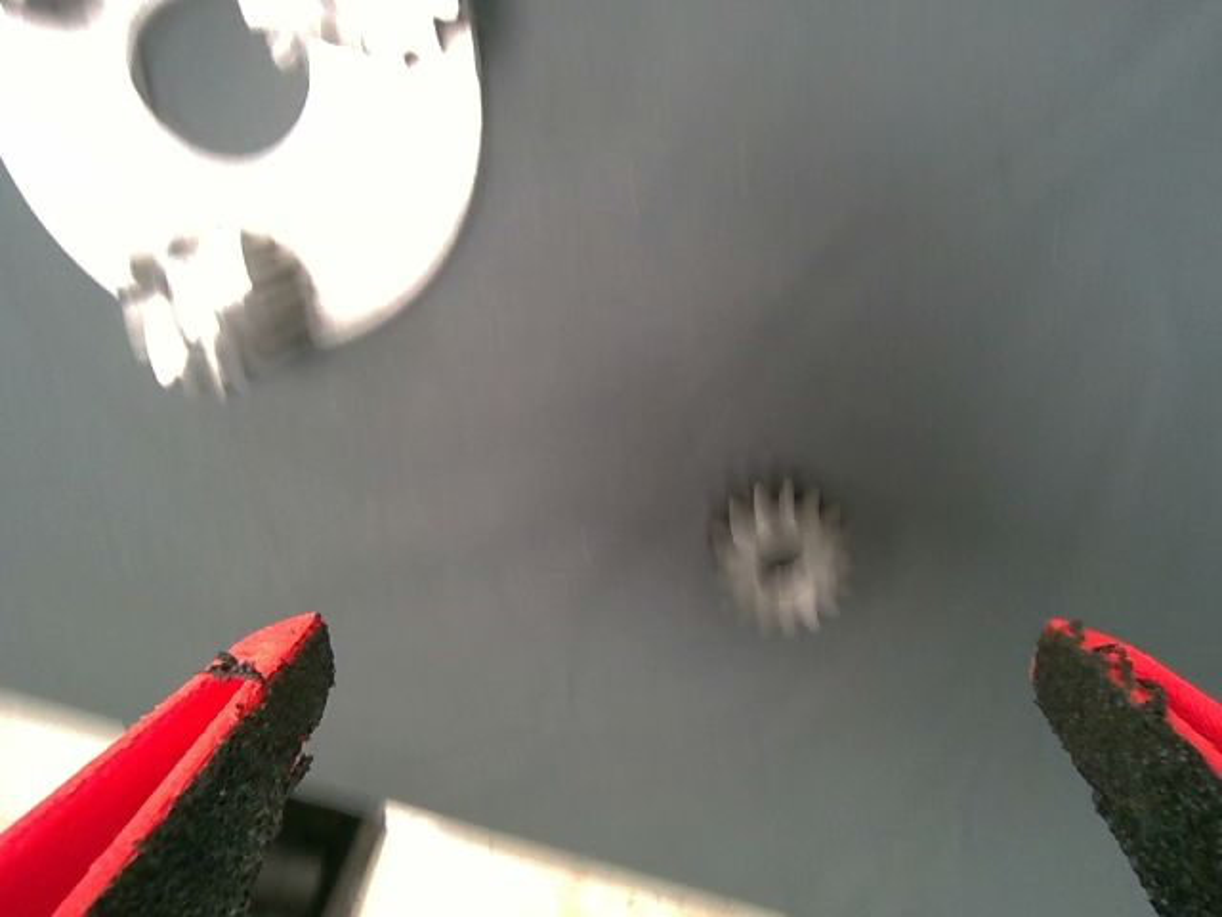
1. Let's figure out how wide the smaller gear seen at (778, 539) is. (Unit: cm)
approx. 4.2 cm
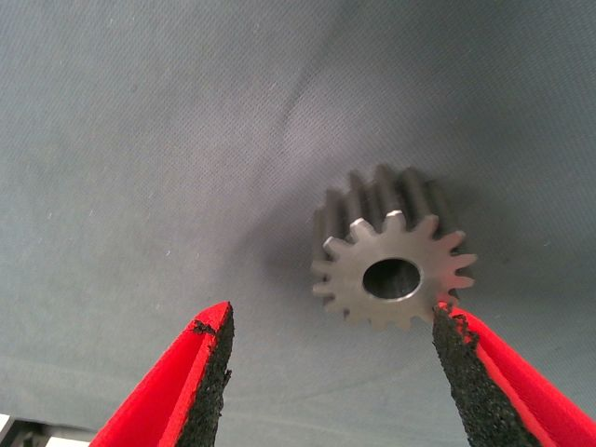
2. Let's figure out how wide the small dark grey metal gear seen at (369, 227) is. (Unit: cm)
approx. 3.5 cm
